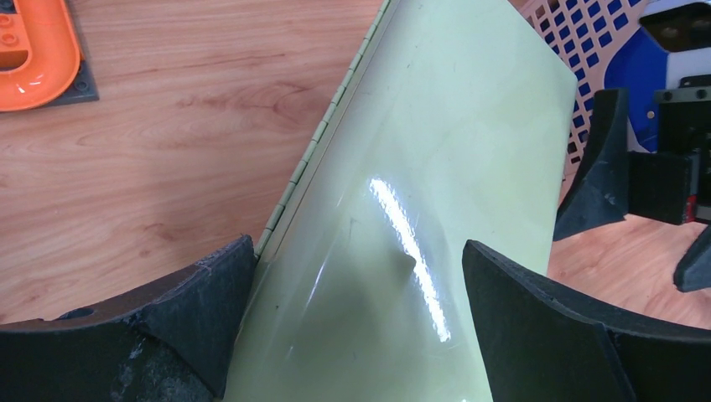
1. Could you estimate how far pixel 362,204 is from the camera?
15.1 centimeters
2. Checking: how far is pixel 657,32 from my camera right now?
24.4 centimeters
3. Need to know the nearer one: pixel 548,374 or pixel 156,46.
pixel 548,374
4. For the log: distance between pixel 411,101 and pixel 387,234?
6.6 centimeters
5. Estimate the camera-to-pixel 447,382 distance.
15.7 centimeters
